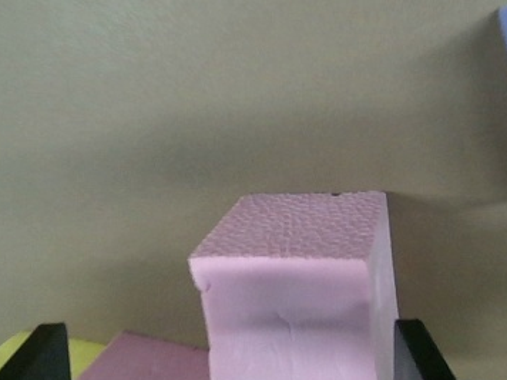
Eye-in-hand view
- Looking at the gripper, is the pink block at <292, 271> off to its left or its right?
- right
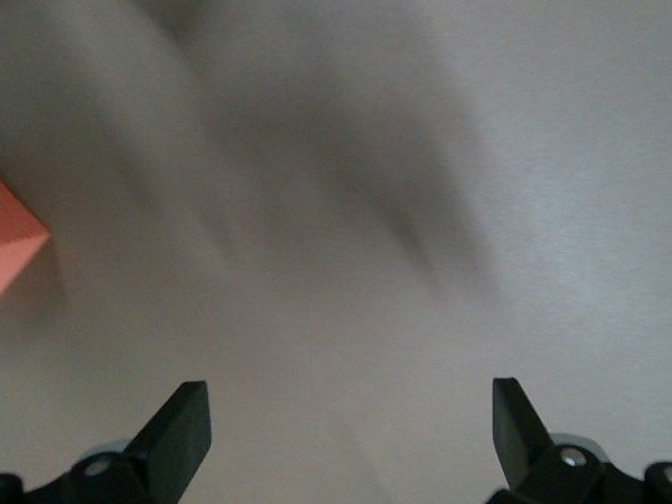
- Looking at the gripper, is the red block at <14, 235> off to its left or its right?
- left
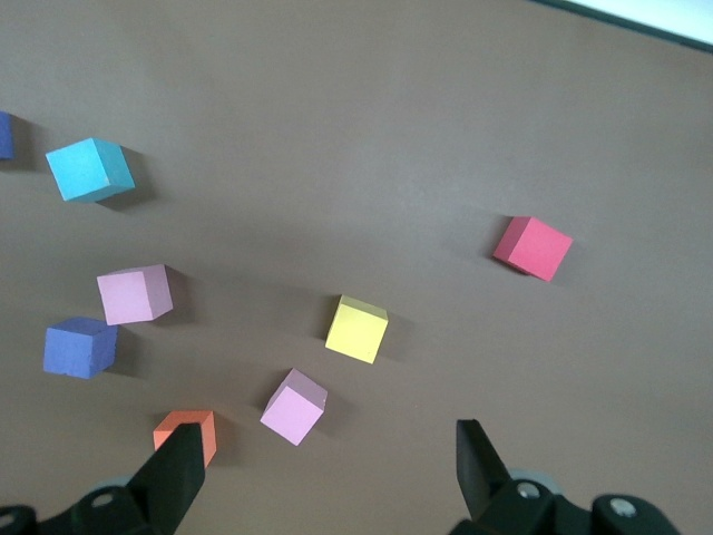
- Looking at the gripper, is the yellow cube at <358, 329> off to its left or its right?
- right
